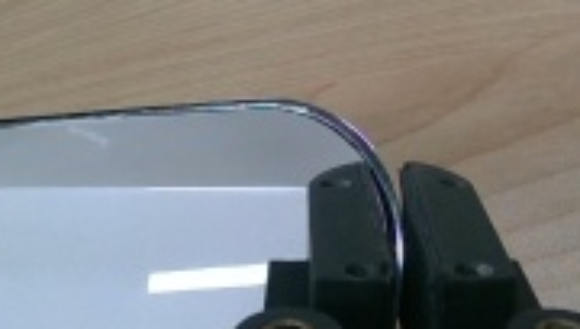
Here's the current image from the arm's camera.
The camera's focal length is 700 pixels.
In the depth comparison of the spot at (381, 214) and the spot at (204, 69), the closer one is the spot at (381, 214).
The spot at (236, 217) sits sixteen centimetres from the camera.
When the spot at (394, 227) and the spot at (30, 288) are compared by distance to the camera, the closer is the spot at (394, 227).
distance from the spot at (555, 101) to the spot at (236, 217) is roughly eight centimetres
The spot at (236, 279) is at a depth of fifteen centimetres.
The distance from the camera to the spot at (555, 101) comes out to sixteen centimetres.
